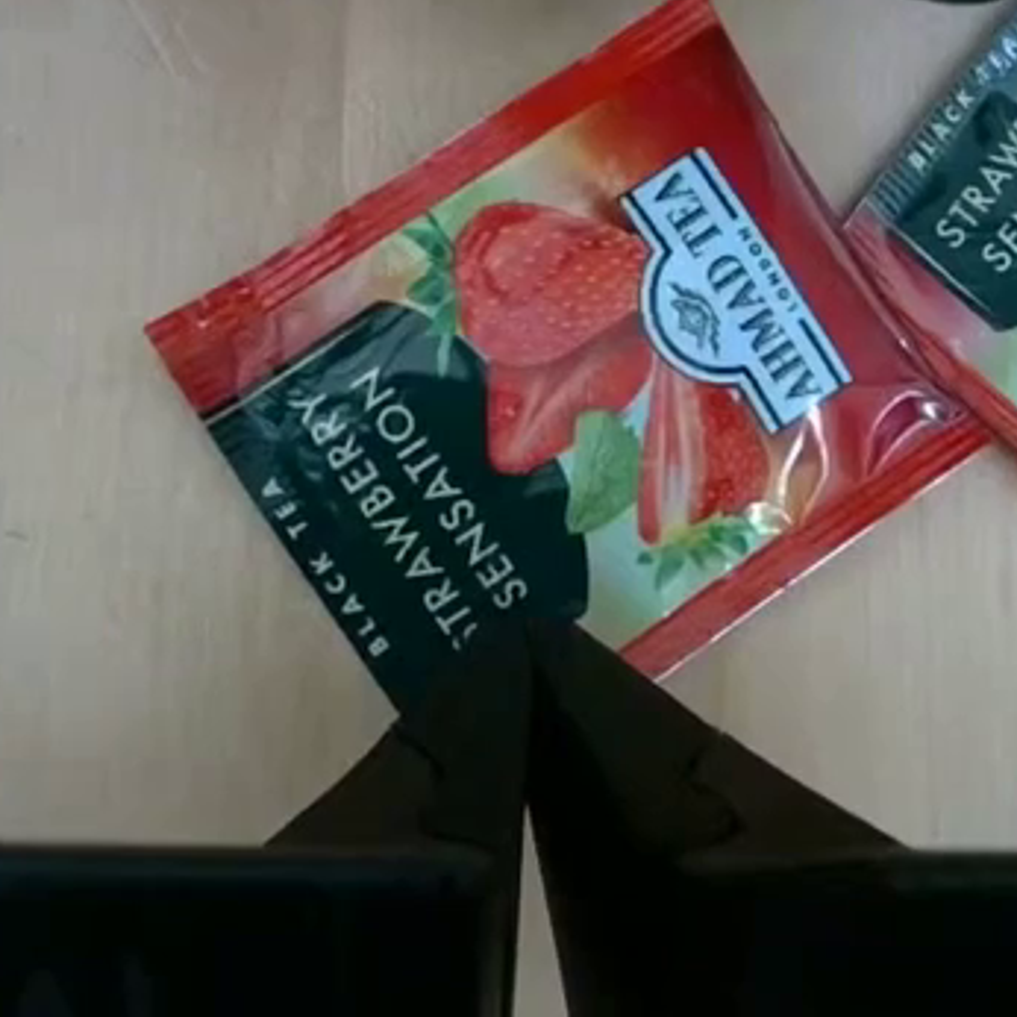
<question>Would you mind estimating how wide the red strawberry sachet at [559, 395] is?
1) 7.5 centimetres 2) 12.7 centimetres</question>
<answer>1</answer>
